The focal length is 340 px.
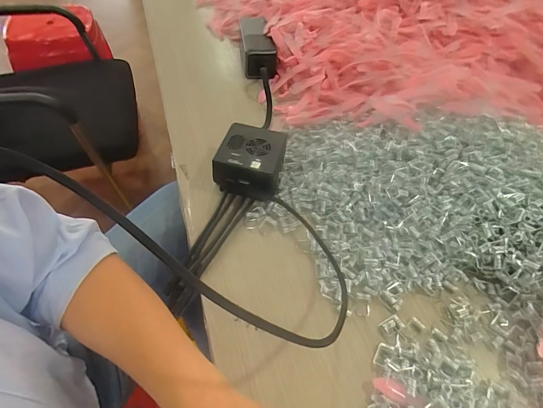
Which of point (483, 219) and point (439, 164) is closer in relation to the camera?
point (483, 219)

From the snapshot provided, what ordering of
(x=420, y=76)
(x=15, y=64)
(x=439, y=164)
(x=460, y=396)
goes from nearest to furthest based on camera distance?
(x=460, y=396)
(x=439, y=164)
(x=420, y=76)
(x=15, y=64)

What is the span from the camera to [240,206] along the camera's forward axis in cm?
40.1

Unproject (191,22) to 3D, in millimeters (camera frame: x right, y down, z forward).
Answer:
(-166, -375, 693)

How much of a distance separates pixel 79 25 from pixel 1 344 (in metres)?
1.249

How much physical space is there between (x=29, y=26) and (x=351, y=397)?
5.147 feet

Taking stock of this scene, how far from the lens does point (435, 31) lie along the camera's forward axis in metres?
0.569

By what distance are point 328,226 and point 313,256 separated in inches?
1.70

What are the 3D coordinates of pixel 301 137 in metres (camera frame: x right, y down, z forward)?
(0.042, -0.095, 0.478)

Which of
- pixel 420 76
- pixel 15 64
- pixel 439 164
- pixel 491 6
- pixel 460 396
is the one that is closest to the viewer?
pixel 460 396

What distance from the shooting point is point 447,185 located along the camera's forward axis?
0.385 meters

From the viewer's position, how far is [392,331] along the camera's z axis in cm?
31.6

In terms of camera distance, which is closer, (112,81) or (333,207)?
(333,207)

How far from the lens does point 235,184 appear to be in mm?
400

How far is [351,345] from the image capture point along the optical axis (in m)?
0.309

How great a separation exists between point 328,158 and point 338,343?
0.221 m

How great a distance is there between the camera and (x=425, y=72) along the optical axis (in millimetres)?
477

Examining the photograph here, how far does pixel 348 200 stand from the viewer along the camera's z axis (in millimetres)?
395

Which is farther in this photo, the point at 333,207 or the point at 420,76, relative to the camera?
the point at 420,76

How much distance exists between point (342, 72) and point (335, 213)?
0.873 feet

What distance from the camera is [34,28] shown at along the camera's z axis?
1.219m

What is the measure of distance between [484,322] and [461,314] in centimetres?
2.5

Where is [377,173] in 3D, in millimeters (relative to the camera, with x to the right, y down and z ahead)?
(127, -37, 403)
